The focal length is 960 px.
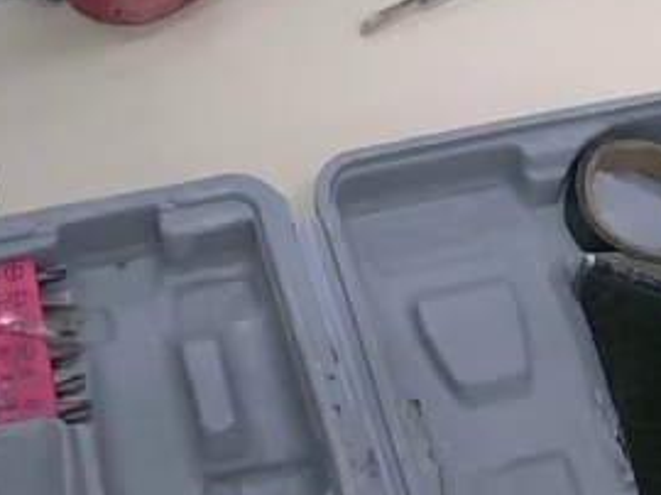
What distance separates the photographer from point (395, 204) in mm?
279

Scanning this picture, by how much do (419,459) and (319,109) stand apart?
12.2 cm

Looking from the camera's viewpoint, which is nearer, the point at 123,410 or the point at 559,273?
the point at 123,410

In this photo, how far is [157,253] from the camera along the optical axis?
0.862ft

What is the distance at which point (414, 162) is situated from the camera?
271 mm

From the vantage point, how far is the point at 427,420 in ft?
0.813

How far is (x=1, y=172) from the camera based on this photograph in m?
0.282

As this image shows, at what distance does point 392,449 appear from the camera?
228 mm

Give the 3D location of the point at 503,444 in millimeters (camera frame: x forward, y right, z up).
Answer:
(247, 42, -49)

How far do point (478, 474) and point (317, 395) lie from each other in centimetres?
4.6

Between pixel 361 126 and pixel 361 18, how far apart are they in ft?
0.151

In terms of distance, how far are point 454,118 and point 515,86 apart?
0.080ft

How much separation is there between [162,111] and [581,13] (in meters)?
0.145

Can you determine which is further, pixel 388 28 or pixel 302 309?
pixel 388 28

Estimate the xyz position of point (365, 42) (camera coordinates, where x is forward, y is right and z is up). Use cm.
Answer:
(31.8, 1.1, 6.7)

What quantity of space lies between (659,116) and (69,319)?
0.175 meters

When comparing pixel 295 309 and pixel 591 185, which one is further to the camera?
pixel 591 185

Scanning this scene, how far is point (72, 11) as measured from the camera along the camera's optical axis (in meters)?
0.318

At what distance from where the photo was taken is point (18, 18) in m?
0.314

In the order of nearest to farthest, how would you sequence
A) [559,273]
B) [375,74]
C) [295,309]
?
[295,309]
[559,273]
[375,74]

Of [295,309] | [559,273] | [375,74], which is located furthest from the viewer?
[375,74]

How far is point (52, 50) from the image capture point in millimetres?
308

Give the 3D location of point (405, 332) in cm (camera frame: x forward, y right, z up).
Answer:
(25.9, 1.9, -2.2)
